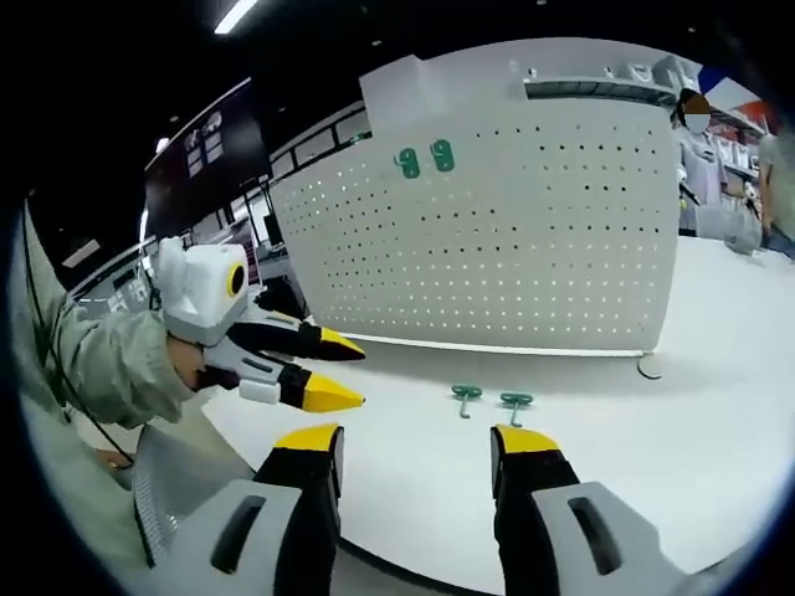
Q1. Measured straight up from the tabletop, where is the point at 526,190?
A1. 9.9 inches

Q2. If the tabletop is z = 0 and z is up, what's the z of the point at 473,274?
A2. 5.5 inches

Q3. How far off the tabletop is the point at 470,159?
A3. 11.9 inches

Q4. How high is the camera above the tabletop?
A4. 11.1 inches

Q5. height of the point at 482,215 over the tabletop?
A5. 8.8 inches

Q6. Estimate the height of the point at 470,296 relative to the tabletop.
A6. 4.1 inches

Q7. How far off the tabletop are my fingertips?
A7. 6.9 inches

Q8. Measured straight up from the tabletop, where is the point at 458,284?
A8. 4.9 inches

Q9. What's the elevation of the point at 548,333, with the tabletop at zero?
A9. 1.6 inches

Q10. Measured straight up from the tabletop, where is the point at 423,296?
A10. 4.1 inches

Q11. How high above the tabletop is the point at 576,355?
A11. 0.0 inches

